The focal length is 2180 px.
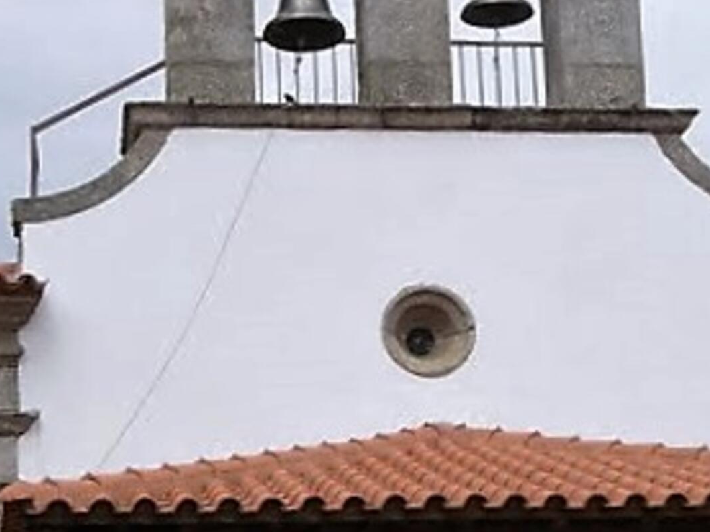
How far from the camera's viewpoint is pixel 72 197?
10489 mm

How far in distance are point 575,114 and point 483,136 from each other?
484 millimetres

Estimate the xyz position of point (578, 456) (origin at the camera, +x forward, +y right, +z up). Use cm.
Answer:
(980, 101, -86)

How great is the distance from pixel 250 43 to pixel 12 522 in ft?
10.8

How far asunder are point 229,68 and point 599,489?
10.7 ft

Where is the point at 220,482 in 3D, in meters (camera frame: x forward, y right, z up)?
(9.07, -0.56, -0.90)

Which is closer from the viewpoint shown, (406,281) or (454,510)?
(454,510)

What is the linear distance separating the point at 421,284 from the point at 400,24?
1.30 metres

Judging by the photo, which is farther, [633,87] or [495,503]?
[633,87]

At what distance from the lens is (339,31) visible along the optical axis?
10840 mm

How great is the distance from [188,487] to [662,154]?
3455mm

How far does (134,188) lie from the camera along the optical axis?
34.7ft

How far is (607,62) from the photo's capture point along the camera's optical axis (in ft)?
36.3

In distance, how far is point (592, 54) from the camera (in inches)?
436

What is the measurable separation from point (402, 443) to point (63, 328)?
67.0 inches

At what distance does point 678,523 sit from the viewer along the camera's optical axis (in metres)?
8.72

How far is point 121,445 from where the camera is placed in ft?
33.6

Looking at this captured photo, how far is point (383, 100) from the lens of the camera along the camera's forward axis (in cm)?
1084

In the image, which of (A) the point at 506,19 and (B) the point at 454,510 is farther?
(A) the point at 506,19

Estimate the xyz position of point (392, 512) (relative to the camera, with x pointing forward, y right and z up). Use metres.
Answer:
(8.34, 0.15, -0.94)

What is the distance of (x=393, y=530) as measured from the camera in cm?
856
